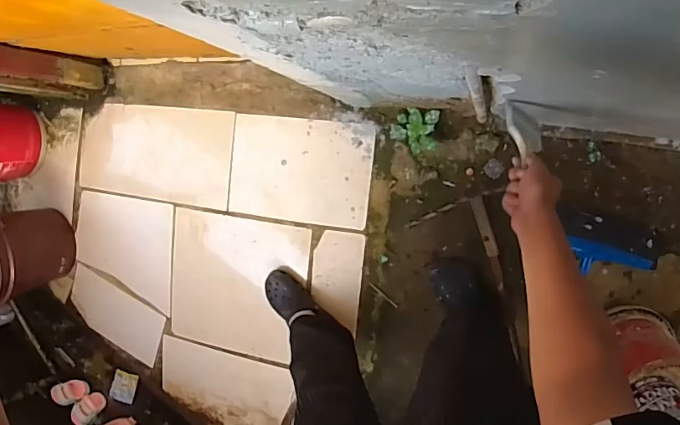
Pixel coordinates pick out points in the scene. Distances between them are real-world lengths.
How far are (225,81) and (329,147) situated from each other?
37.2cm

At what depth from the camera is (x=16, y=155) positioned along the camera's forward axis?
4.980 feet

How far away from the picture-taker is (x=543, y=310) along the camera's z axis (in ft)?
1.663

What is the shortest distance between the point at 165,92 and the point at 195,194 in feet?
1.118

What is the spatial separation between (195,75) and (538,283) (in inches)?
48.73

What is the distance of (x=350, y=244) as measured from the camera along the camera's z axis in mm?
1414

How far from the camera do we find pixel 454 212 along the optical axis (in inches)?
52.60

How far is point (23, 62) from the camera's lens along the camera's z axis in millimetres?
1152

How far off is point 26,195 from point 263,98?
105.9 centimetres

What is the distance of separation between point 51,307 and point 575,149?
182.7 cm

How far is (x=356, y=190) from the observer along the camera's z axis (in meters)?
1.398

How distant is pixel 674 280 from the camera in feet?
4.037

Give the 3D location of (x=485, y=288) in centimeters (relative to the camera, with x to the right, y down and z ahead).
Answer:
(37.9, 19.7, 129.5)

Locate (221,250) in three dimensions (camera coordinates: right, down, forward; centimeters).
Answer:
(-35.5, 11.7, 152.2)

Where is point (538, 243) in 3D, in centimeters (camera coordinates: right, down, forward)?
(23.0, 3.7, 56.9)

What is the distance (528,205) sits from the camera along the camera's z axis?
2.020 ft

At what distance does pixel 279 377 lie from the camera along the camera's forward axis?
157.2cm

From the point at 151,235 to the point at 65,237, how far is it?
0.351m
